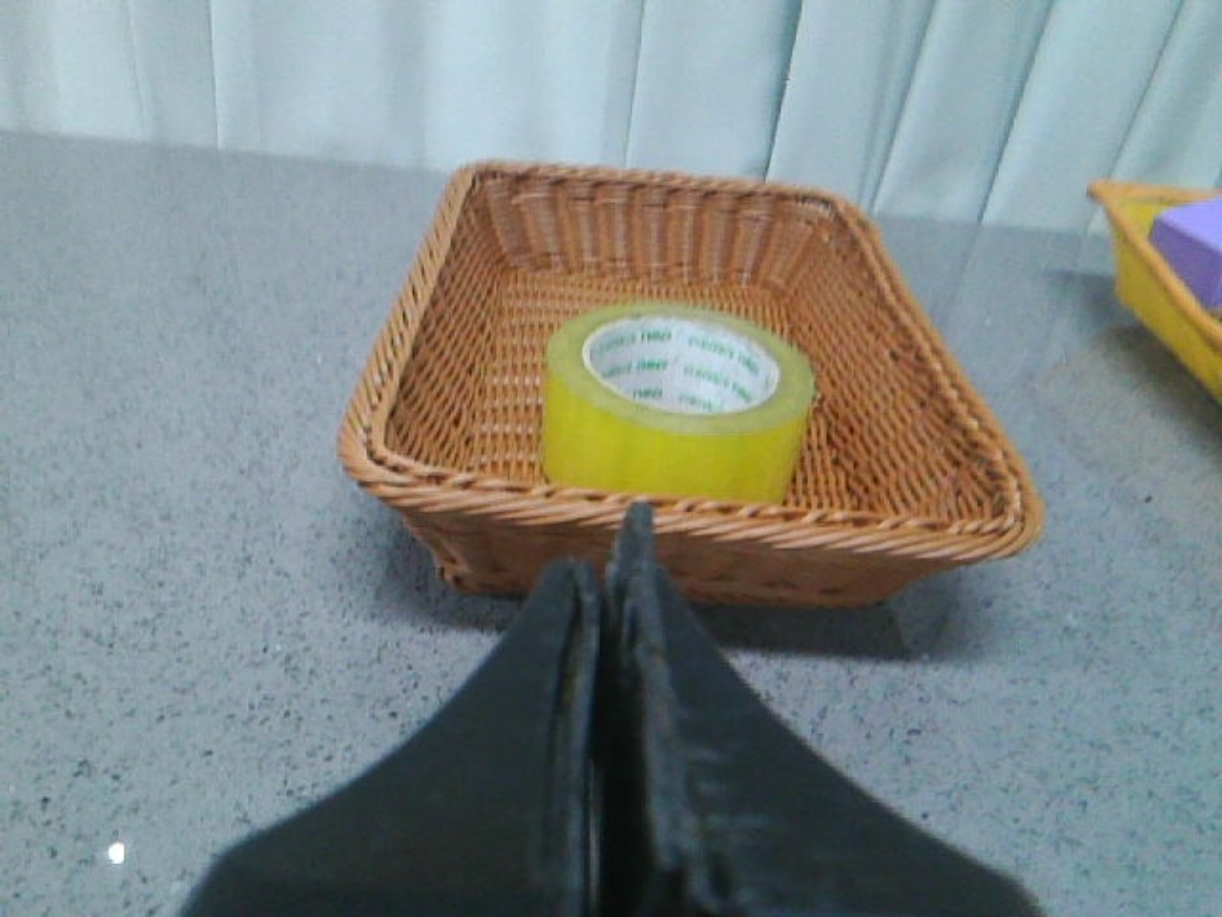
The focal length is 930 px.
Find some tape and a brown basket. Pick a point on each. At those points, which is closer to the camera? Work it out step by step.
Tape: pixel (669, 438), depth: about 33.8 cm
Brown basket: pixel (909, 488), depth: about 37.9 cm
Depths: 33.8 < 37.9
Closer: tape
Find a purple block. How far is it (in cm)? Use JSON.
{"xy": [1186, 234], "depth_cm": 58.5}
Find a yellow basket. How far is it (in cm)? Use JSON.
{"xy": [1152, 291], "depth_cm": 55.3}
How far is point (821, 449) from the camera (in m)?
0.434
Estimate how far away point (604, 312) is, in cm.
41.3
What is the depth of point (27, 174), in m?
0.649
